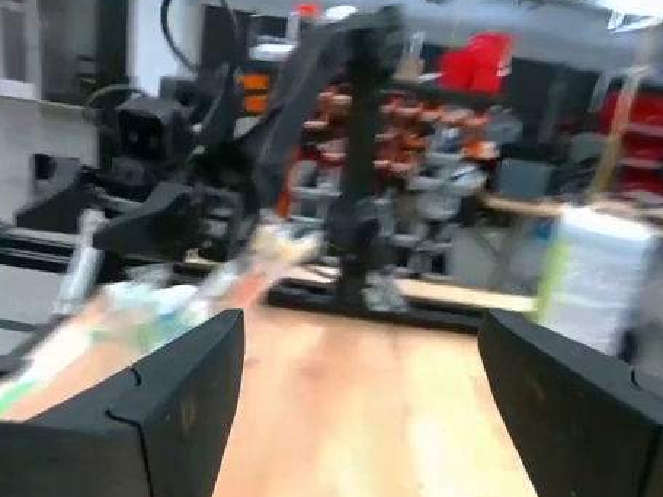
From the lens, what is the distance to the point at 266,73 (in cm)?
249.4

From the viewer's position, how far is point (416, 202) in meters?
2.308

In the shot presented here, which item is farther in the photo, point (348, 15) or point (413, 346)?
point (413, 346)

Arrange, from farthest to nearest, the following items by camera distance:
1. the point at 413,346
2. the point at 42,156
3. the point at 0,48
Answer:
the point at 0,48, the point at 413,346, the point at 42,156

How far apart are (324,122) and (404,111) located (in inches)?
15.06

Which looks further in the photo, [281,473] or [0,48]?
[0,48]

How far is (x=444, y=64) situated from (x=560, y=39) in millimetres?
3501

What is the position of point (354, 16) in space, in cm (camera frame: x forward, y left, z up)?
(52.3, -2.5, 26.0)

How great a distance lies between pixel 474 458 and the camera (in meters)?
0.465

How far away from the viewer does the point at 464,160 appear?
2.228 m

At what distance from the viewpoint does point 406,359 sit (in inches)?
24.36

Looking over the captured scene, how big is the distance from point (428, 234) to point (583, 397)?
7.526 ft

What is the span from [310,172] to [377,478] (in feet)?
6.639

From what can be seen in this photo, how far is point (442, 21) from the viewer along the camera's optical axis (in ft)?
16.132

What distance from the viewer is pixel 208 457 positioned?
3.22 inches

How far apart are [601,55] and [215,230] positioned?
5667 mm

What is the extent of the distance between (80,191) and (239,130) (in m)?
0.166

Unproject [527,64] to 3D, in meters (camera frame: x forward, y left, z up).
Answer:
(4.727, -1.958, 1.846)

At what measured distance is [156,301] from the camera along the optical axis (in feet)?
1.570

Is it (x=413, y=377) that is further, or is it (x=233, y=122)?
(x=413, y=377)

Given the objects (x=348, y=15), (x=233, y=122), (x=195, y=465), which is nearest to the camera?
(x=195, y=465)

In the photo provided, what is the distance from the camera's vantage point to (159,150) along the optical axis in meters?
0.369

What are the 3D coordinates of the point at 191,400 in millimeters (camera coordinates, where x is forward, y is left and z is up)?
(72, 22, -24)
